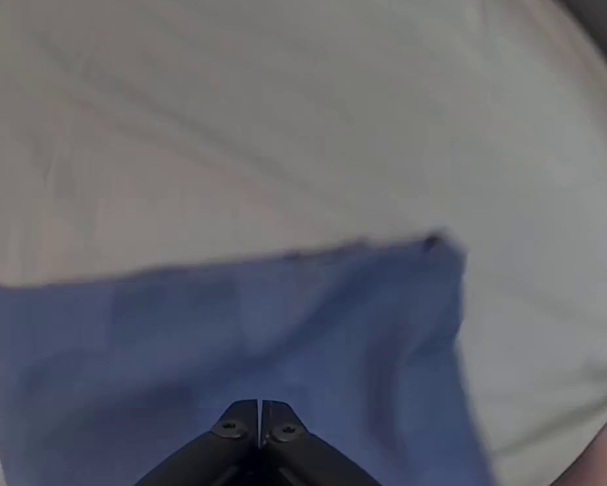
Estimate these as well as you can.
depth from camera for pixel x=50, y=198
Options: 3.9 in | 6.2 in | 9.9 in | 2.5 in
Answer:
6.2 in
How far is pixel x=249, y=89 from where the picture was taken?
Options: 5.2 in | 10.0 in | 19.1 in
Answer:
10.0 in
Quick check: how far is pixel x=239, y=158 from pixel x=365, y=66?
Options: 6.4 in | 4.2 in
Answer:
6.4 in
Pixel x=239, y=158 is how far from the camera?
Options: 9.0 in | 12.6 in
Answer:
9.0 in
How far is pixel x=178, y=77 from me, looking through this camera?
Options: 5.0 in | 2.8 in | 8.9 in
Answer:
8.9 in
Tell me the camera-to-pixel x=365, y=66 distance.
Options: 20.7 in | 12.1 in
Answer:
12.1 in
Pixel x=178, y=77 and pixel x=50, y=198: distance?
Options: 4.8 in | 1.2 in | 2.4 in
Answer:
4.8 in
